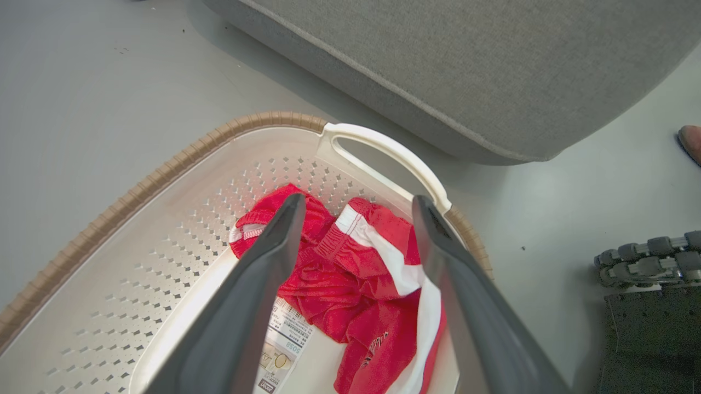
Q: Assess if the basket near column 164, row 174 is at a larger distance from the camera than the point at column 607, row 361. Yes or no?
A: no
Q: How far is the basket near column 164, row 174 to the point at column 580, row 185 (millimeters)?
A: 622 millimeters
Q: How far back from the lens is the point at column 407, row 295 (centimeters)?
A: 23.2 centimeters
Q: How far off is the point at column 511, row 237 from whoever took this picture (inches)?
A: 15.9 inches
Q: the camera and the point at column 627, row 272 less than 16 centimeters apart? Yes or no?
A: no
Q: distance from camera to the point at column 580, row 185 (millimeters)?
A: 480 millimeters
